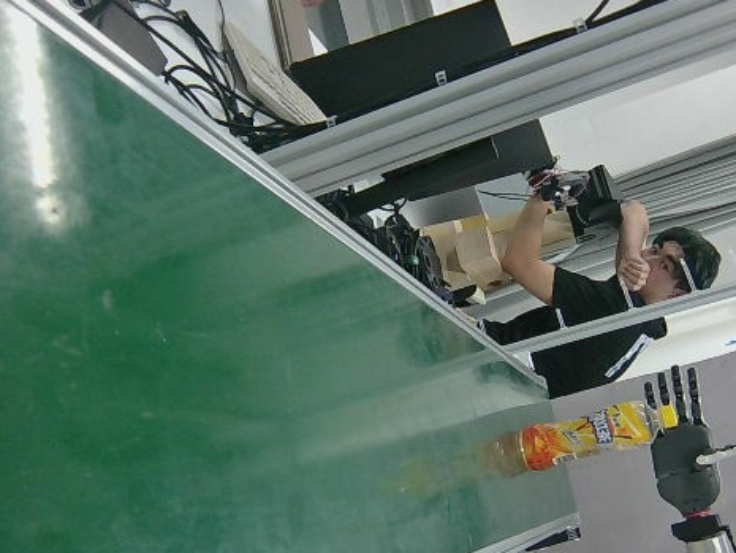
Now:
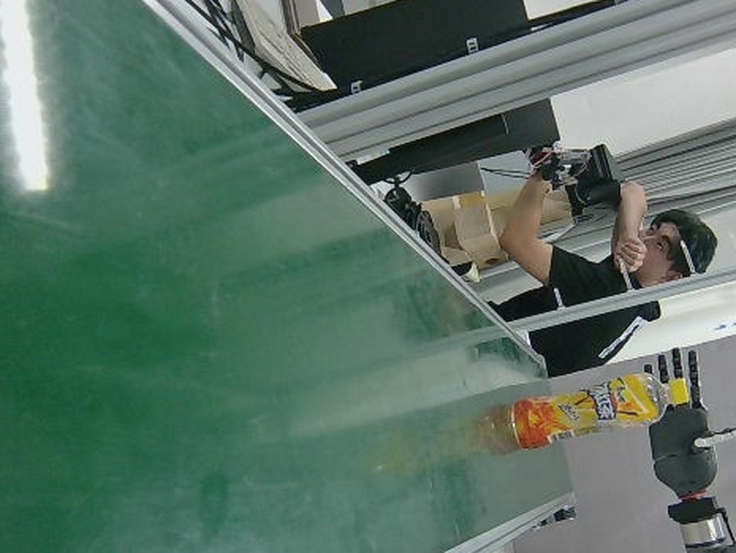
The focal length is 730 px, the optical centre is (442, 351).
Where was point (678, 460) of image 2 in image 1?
[680, 478]
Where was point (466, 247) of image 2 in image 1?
[468, 271]
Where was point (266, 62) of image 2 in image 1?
[257, 98]
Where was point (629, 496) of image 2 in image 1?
[636, 516]
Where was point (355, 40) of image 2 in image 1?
[341, 73]
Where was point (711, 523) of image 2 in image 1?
[716, 541]
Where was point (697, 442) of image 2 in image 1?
[699, 460]
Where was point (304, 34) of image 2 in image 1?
[294, 69]
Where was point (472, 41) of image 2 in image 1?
[441, 74]
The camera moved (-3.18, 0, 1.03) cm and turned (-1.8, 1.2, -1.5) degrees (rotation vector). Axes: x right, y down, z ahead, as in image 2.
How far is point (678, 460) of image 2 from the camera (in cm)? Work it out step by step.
Same point in image 1: (680, 478)
Lens distortion: small
Without the rotation = (680, 478) rotated by (1.8, -1.2, 1.5) degrees = (659, 460)
Disparity in x = 659 − 678 = -19 px
Pixels from centre = 659 − 442 = 217 px
Depth = (focal length × move right − pixels from centre × move ahead) ÷ disparity = (730 × (-3.18) − 217 × 1.03) ÷ (-19) = (-2321.4 − 223.51) ÷ (-19) = -2544.91 ÷ (-19) = 133.9 cm
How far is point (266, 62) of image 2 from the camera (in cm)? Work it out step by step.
Same point in image 1: (257, 98)
Lens distortion: small
Without the rotation = (257, 98) rotated by (1.8, -1.2, 1.5) degrees = (246, 65)
Disparity in x = 246 − 266 = -20 px
Pixels from centre = 246 − 442 = -196 px
Depth = (focal length × move right − pixels from centre × move ahead) ÷ disparity = (730 × (-3.18) − (-196) × 1.03) ÷ (-20) = (-2321.4 − (-201.88)) ÷ (-20) = -2119.52 ÷ (-20) = 106.0 cm
